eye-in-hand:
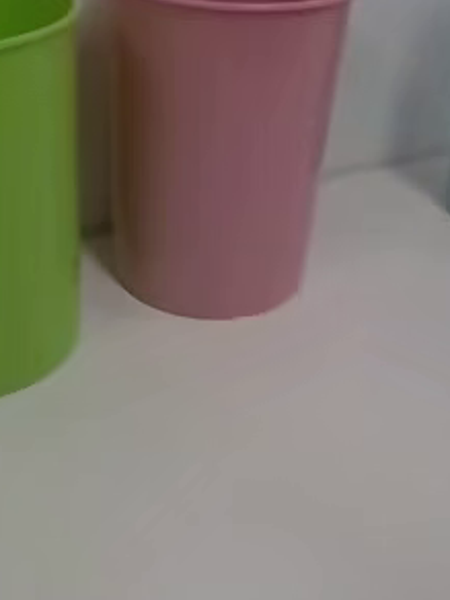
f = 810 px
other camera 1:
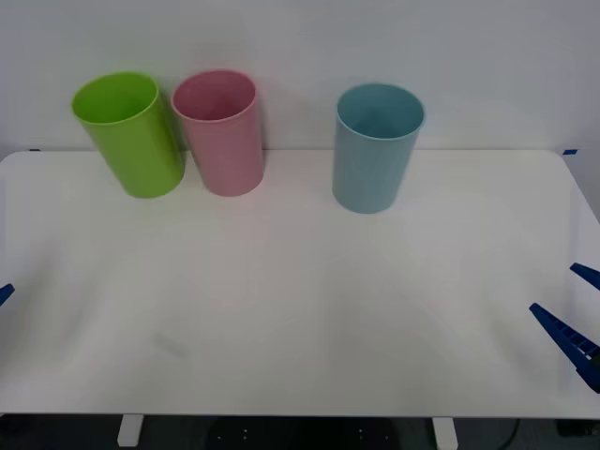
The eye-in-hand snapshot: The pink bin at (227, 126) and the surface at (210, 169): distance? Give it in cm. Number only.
3.2
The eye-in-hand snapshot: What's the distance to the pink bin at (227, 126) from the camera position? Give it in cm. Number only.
50.0
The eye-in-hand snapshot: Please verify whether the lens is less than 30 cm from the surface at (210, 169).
No
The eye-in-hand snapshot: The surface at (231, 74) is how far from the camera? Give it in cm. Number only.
48.0
